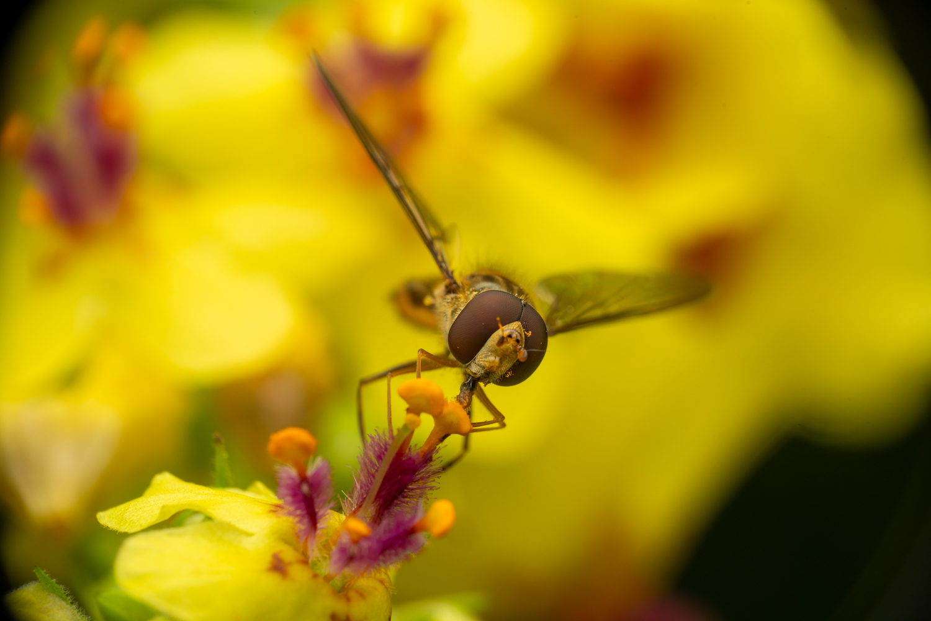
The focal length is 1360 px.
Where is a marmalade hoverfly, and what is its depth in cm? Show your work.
Pixel: (500, 302)
Edges: (321, 78), (696, 299)
Span in pixels = √((696 - 321)² + (299 - 78)²) = 435 px
True span ≈ 1.2 cm
Distance = focal length × true span / span in pixels = 1360 × 1.2 / 435 = 3.8 cm
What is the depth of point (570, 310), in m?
0.04
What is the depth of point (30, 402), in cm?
4.6
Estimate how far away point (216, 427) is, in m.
0.05
